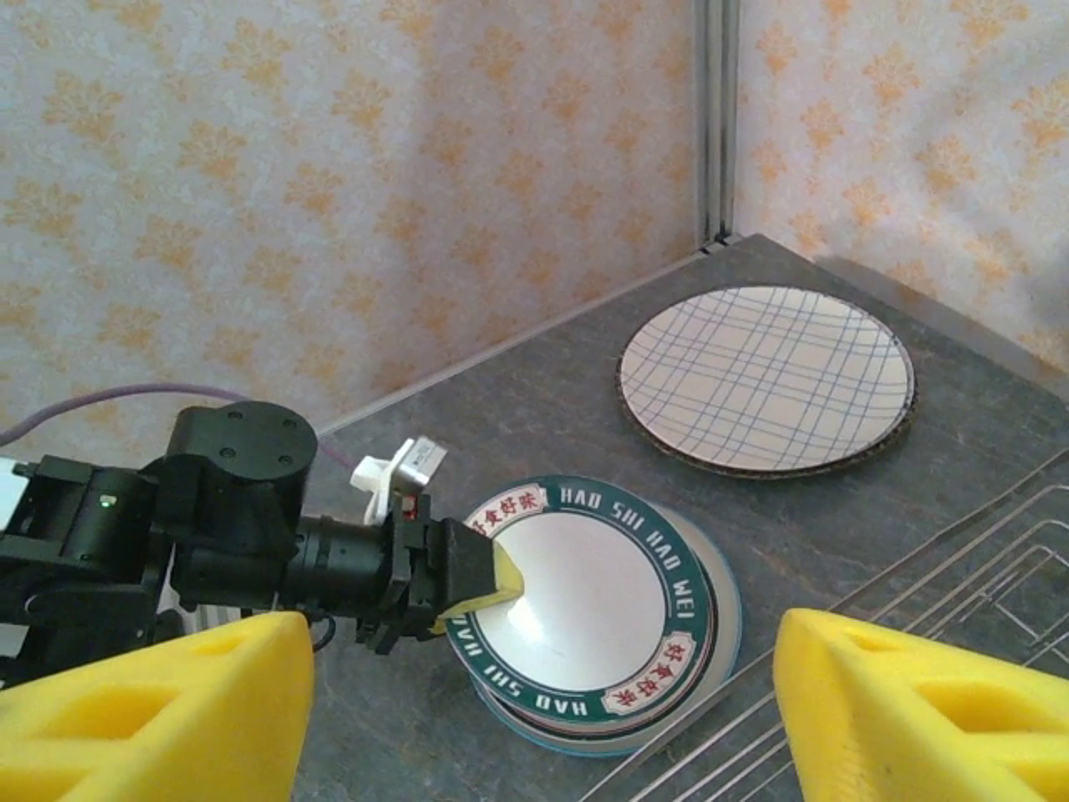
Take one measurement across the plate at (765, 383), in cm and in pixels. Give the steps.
True span ~ 25.9 cm
Edges: (618, 381), (914, 381)
Span in the image = 914 - 618 = 296 px
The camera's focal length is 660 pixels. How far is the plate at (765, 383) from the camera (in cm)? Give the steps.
Distance from the camera = focal length * true span / span in the image = 660 * 25.9 / 296 = 57.8 cm
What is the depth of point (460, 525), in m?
0.416
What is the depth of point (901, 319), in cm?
67.1
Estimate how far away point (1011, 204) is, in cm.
53.7
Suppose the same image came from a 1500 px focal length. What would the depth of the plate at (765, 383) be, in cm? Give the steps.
Distance from the camera = focal length * true span / span in the image = 1500 * 25.9 / 296 = 131.2 cm
